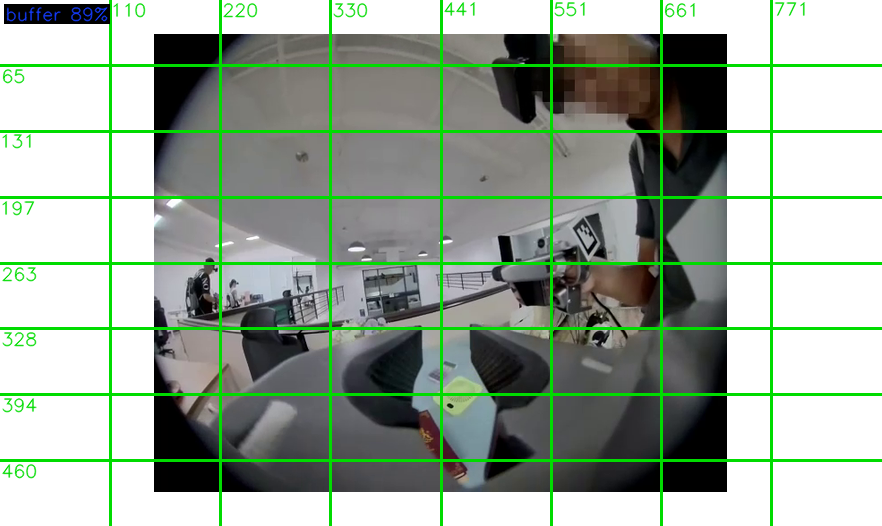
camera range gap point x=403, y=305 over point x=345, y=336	6.76 m.
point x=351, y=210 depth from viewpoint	3.52 m.
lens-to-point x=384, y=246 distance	6.60 m.
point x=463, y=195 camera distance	4.10 m.
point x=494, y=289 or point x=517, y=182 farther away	Point x=517, y=182.
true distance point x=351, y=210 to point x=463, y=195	3.55 m.
